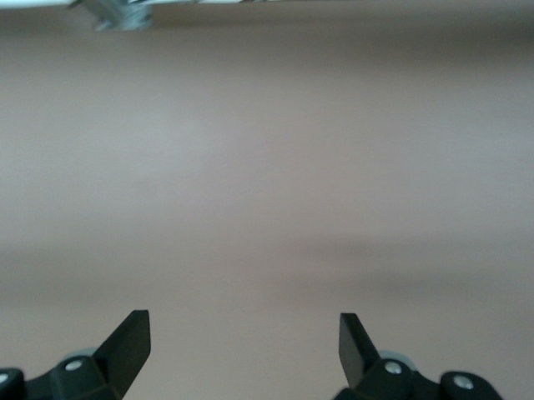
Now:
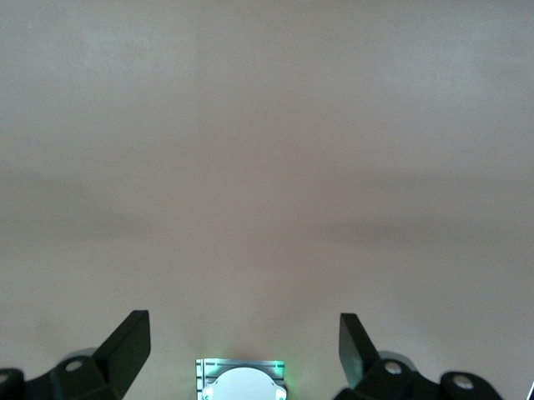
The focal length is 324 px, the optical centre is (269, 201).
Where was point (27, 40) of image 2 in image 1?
[219, 174]
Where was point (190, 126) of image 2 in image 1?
[366, 245]
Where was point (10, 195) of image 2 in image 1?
[178, 319]
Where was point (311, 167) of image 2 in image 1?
[490, 281]
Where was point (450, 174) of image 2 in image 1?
out of view
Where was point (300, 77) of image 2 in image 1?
[474, 195]
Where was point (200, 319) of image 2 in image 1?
out of view
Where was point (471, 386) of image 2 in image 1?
on the gripper
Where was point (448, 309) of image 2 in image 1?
out of view
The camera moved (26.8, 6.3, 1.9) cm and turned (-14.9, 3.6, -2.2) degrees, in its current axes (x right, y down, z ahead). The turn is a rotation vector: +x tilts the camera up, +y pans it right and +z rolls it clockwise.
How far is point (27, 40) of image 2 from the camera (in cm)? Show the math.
In image 1: (219, 174)
Lens distortion: small
Without the rotation = (219, 174) rotated by (14.9, -3.6, 2.2) degrees = (197, 82)
Shift in x = 197 − 27 = 170 px
Pixels from centre = 197 − 269 = -72 px
Depth = (focal length × move right − pixels from centre × move ahead) / shift = (324 × 26.8 − (-72) × 1.9) / 170 = (8683.2 − (-136.8)) / 170 = 8820 / 170 = 51.9 cm
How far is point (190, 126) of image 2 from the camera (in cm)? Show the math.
In image 1: (366, 245)
Lens distortion: small
Without the rotation = (366, 245) rotated by (14.9, -3.6, 2.2) degrees = (344, 163)
Shift in x = 344 − 190 = 154 px
Pixels from centre = 344 − 269 = 75 px
Depth = (focal length × move right − pixels from centre × move ahead) / shift = (324 × 26.8 − 75 × 1.9) / 154 = (8683.2 − 142.5) / 154 = 8540.7 / 154 = 55.5 cm
